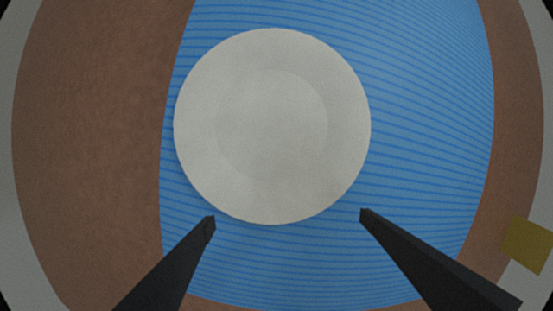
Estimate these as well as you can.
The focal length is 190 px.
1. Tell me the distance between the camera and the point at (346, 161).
235 mm.
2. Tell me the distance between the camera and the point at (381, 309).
1013 mm.
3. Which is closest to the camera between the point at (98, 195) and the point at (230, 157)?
The point at (230, 157).
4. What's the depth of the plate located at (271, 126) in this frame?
240 mm.
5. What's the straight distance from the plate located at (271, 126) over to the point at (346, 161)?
105 mm.
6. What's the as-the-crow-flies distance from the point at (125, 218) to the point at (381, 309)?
1992 mm.
